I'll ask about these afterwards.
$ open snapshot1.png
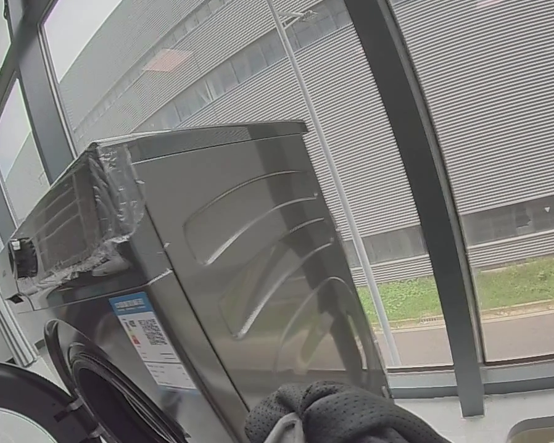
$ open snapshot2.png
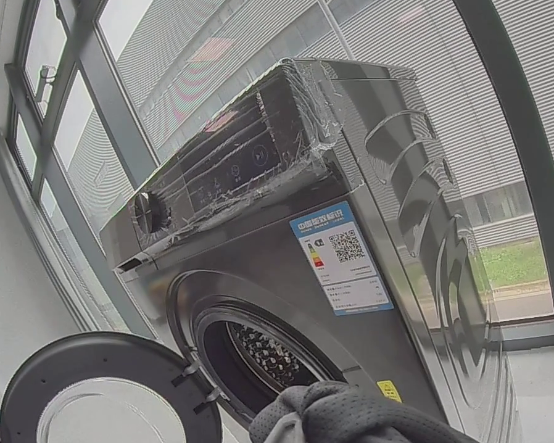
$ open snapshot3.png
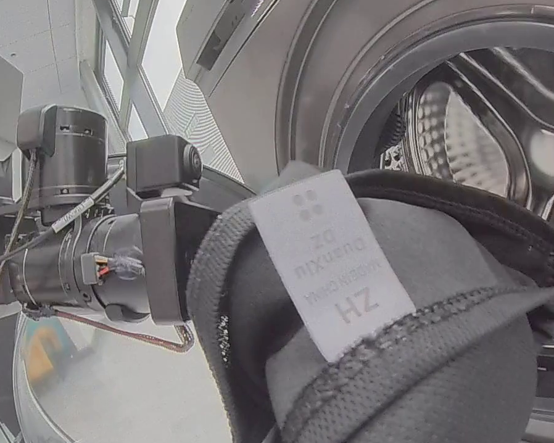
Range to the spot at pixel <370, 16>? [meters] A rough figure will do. About 0.20 meters from the camera.
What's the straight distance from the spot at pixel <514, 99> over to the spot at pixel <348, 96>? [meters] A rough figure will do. It comes to 0.29 meters.
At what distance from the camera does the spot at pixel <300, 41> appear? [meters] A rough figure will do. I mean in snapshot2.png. The depth is 0.90 meters.
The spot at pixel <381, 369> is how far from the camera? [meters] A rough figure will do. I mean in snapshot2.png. The camera is 0.31 meters from the spot at pixel <381, 369>.
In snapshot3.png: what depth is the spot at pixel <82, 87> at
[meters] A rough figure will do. 3.80 meters or so.
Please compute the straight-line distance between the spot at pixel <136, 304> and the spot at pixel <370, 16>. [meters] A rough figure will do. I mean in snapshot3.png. My estimate is 0.23 meters.
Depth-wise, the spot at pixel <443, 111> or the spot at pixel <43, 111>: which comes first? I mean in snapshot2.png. The spot at pixel <443, 111> is closest.
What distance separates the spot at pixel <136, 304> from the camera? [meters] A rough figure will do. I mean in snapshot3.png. That's 0.16 meters.
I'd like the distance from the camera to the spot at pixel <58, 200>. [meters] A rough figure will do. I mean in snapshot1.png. Roughly 0.29 meters from the viewpoint.
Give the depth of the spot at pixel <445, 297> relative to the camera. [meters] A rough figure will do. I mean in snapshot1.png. I'd estimate 0.63 meters.
